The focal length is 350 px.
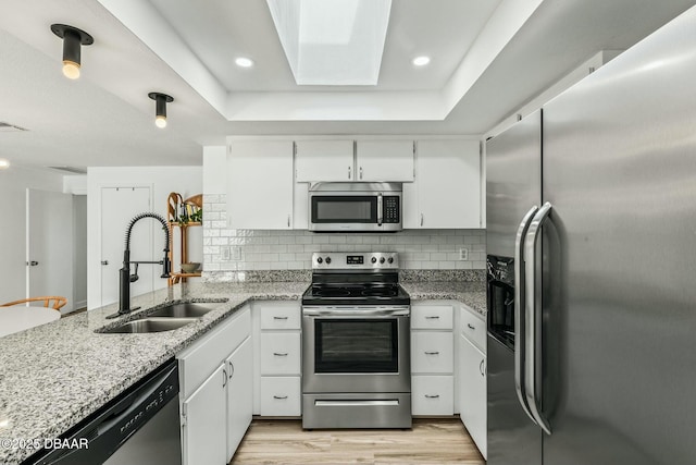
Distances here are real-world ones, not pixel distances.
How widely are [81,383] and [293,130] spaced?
2102 mm

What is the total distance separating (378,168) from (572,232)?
6.78 ft

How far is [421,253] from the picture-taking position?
3.13 m

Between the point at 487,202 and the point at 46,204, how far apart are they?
20.5ft

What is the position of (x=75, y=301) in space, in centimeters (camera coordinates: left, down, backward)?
(449, 113, -574)

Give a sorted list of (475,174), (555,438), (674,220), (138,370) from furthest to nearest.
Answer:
(475,174) > (138,370) > (555,438) > (674,220)

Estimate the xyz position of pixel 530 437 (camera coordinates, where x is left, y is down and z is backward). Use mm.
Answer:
(-547, 614, -1045)

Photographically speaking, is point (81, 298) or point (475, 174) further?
point (81, 298)

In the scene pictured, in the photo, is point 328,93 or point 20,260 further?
point 20,260

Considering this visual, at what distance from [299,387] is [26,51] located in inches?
98.2

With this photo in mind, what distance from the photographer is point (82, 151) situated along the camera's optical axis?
3.94 metres

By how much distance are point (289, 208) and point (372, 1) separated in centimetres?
154

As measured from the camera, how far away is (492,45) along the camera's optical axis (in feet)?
5.31

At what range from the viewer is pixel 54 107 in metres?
2.58

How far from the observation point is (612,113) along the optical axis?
725mm

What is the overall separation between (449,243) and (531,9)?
6.80ft

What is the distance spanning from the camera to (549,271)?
2.99ft

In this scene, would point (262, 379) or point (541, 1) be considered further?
point (262, 379)

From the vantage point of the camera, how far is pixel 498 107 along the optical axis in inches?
88.7

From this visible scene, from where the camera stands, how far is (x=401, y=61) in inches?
79.8

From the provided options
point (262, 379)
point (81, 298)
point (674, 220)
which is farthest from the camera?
point (81, 298)

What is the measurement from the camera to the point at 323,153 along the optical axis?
111 inches

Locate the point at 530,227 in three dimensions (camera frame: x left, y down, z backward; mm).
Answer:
(-487, -15, -930)
